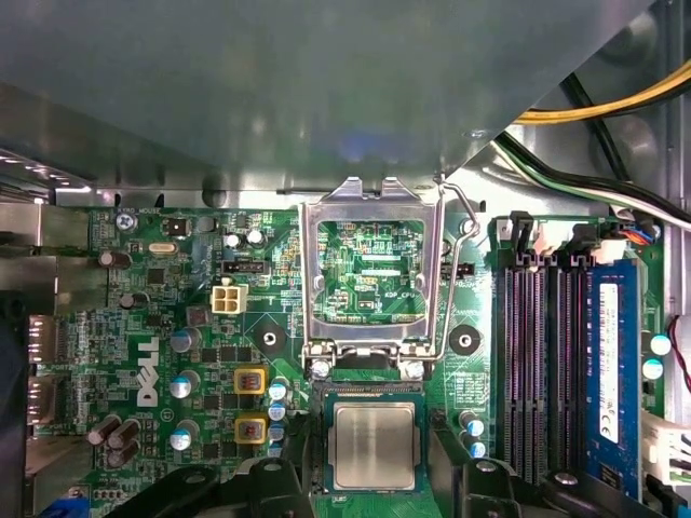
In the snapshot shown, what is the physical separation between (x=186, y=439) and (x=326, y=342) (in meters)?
0.062

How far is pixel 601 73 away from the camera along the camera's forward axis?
0.600ft

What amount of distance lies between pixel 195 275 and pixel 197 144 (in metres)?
0.067

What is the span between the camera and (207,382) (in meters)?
0.164

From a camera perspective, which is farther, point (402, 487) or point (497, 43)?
point (402, 487)

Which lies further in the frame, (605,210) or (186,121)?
(605,210)

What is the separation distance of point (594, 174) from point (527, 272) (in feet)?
0.188

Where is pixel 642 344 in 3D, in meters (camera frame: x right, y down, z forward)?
(0.114, 0.031, 0.162)

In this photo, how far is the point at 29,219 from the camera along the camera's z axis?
13.6cm

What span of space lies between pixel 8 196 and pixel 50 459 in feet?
0.297

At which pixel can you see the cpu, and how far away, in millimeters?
(371, 446), 157 millimeters

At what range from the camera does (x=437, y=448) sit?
13.3 centimetres

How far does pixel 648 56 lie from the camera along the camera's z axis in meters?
0.183

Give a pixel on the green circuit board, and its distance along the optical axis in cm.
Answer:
[163, 323], 16.4 cm

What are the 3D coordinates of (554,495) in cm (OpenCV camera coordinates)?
(4.8, 5.4, 9.8)

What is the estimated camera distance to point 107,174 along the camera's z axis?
0.148 m

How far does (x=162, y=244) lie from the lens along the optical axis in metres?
0.164

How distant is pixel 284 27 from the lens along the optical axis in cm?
5.8

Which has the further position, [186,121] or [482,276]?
[482,276]
